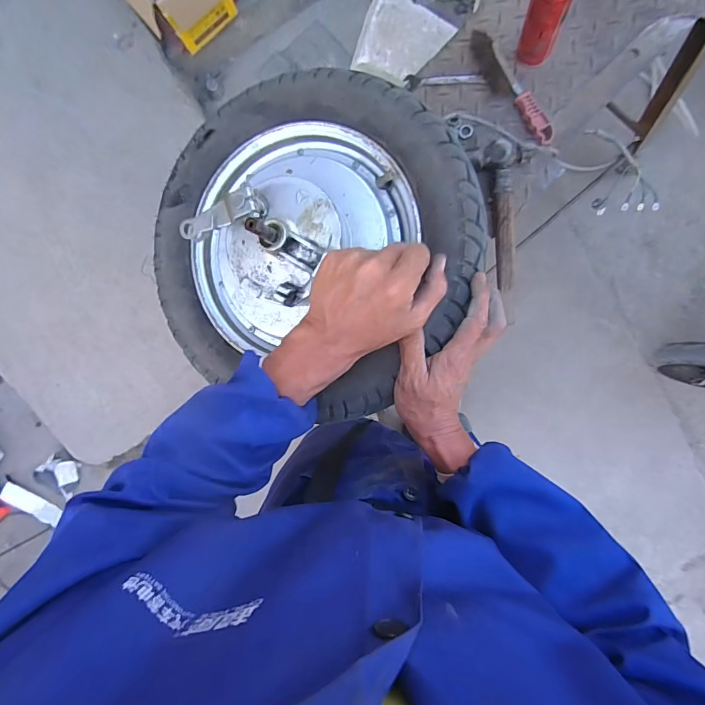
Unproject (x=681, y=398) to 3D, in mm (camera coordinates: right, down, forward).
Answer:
(1215, 172, 1493)

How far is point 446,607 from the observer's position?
0.260 m

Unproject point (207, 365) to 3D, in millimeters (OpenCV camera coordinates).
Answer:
(-173, 16, 483)

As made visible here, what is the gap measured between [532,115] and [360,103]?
0.440m

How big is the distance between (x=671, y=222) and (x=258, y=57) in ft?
5.109

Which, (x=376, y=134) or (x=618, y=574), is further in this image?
(x=376, y=134)

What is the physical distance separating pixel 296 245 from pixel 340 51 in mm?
1339

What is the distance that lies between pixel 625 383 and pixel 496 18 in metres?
1.289

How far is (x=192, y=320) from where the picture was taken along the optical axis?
48.7 cm

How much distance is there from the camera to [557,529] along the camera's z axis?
364 millimetres

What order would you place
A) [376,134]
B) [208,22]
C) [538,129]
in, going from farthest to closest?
1. [208,22]
2. [538,129]
3. [376,134]

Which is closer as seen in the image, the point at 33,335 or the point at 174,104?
the point at 174,104

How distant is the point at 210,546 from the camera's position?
307 millimetres

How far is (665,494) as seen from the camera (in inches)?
60.95

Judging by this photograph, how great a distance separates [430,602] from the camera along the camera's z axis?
25.8 cm

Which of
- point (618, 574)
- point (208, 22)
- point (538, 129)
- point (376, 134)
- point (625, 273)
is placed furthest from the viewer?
point (625, 273)

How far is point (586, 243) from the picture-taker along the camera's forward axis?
1.425 meters

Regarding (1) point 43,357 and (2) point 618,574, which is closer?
(2) point 618,574

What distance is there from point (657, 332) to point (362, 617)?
1667 mm

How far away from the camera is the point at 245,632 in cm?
23.2

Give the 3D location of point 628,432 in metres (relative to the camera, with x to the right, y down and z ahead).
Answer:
(1.042, 0.302, 1.525)

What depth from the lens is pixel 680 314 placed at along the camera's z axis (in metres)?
1.461

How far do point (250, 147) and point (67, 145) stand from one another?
1.229 m
